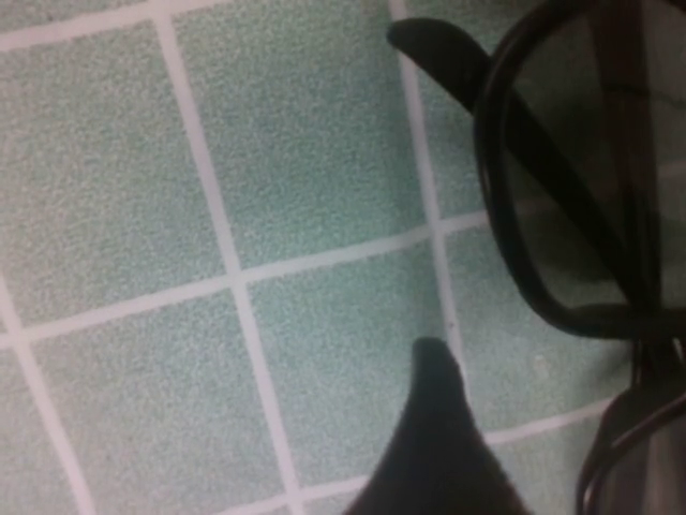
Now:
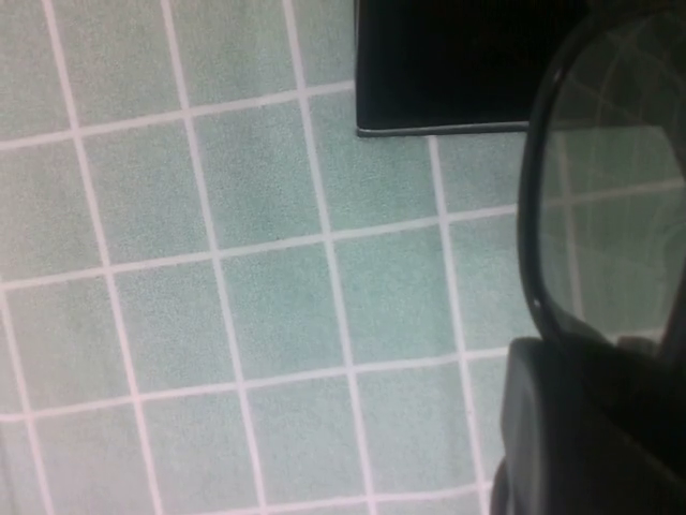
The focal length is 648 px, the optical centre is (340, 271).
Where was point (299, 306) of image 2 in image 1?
[118, 164]
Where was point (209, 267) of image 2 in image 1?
out of view
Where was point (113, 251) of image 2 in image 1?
out of view
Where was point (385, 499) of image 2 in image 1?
[321, 494]
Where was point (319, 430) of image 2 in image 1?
[191, 398]
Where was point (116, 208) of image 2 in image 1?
out of view
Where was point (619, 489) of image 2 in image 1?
on the gripper
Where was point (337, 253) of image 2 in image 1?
[182, 46]
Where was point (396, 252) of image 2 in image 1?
[301, 36]
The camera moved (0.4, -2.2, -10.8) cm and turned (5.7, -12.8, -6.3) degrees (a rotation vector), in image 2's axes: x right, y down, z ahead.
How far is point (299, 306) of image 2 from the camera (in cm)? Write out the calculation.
Match in image 1: (118, 164)
Lens distortion: small
Corrected for the turn = (118, 164) rotated by (-5.7, 12.8, 6.3) degrees = (281, 218)
Disparity in y = 218 - 306 = -88 px
Pixels from centre = 218 - 271 = -53 px
Depth = (focal length * move down - pixels from centre * move ahead) / disparity = (648 * (-2.2) - (-53) * (-10.8)) / (-88) = (-1425.6 - 572.4) / (-88) = -1998 / (-88) = 22.7 cm
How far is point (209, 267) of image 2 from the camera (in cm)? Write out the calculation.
Match in image 1: out of view, so can't triangulate
Depth by eye: about 22.9 cm
